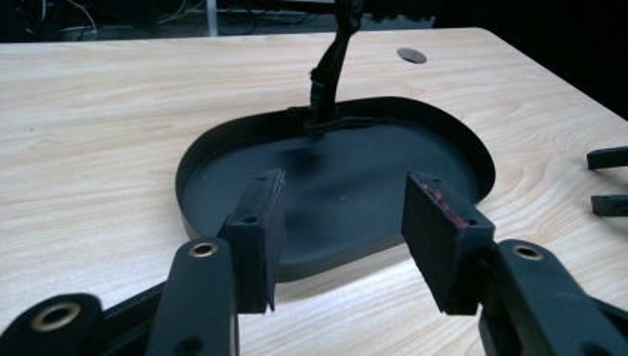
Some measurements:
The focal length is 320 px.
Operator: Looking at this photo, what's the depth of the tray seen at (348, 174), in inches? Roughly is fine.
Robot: around 12 in
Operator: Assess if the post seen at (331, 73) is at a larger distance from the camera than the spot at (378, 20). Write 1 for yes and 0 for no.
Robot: 0
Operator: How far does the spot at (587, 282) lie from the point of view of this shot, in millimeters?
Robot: around 274 mm
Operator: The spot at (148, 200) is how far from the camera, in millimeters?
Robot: around 256 mm
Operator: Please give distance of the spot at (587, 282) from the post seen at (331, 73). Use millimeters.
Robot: around 282 mm
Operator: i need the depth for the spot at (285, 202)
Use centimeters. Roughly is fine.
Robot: around 27 cm
